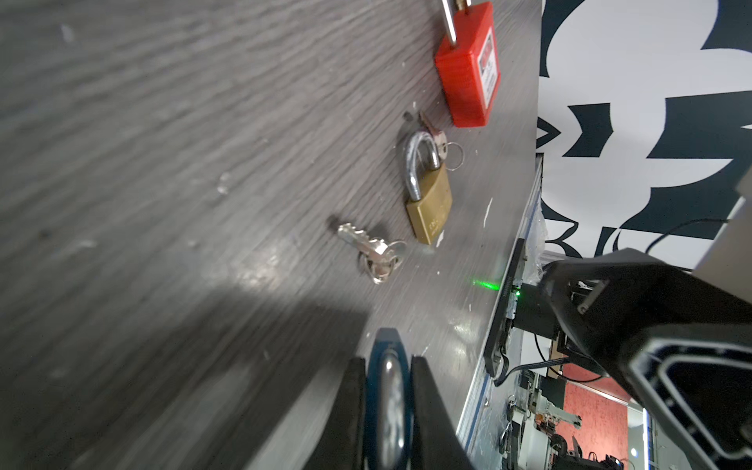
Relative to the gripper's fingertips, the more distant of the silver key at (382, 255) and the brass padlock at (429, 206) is the brass padlock.
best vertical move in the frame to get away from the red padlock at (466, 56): down
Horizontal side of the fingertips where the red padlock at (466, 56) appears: right
